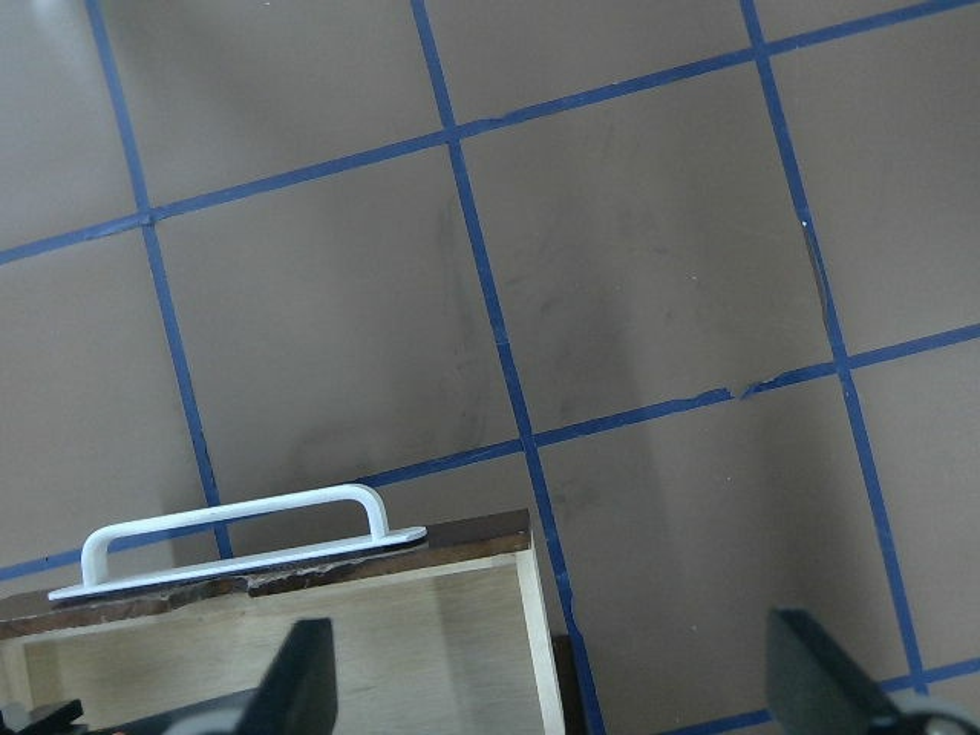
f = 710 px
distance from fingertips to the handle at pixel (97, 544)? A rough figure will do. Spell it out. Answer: thirty-three centimetres
